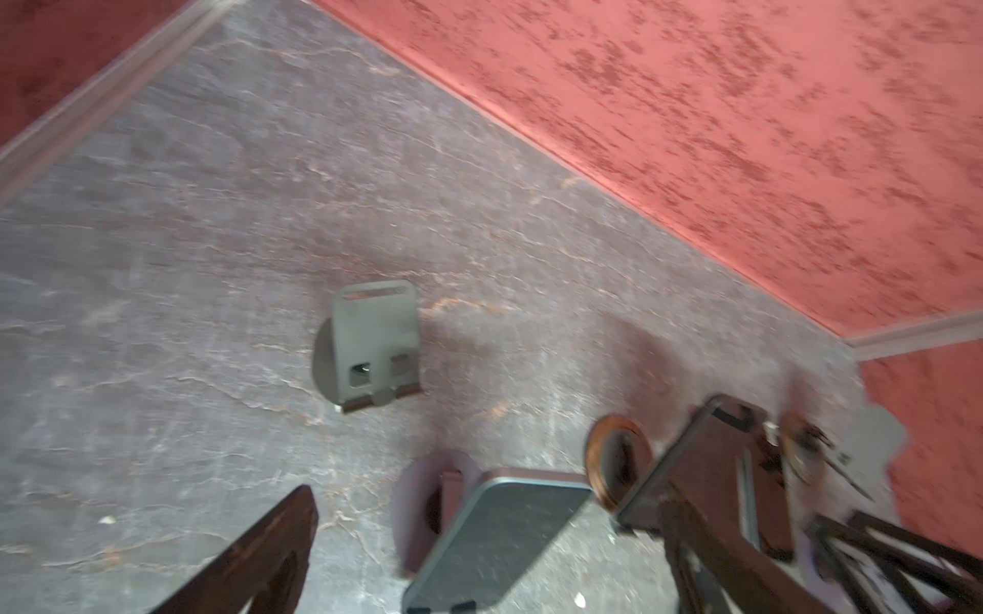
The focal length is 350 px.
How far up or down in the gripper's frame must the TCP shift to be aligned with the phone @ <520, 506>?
Down by 8.6 centimetres.
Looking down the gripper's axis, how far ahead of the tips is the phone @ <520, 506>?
About 5.9 centimetres.
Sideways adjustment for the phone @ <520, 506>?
Right by 1.9 centimetres.
